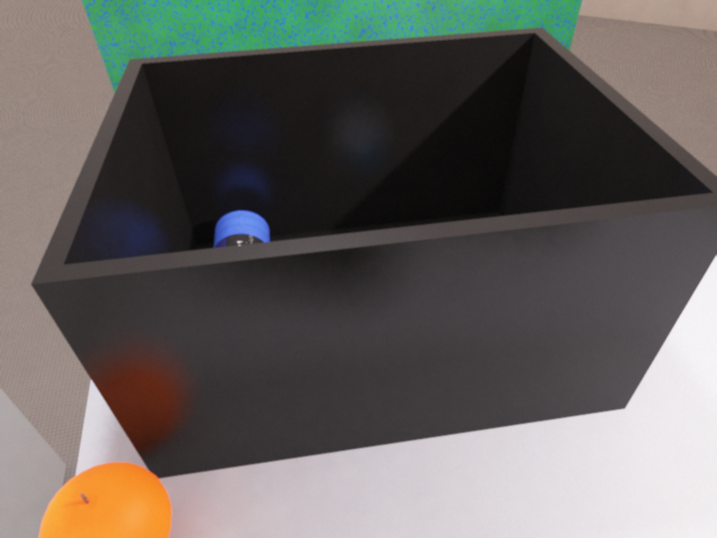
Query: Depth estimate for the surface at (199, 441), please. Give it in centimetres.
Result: 39.2 centimeters
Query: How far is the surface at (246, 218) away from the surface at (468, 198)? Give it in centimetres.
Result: 26.8 centimeters
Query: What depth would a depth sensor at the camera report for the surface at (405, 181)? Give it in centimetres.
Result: 60.9 centimeters
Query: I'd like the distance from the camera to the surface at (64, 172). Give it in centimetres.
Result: 192.3 centimeters
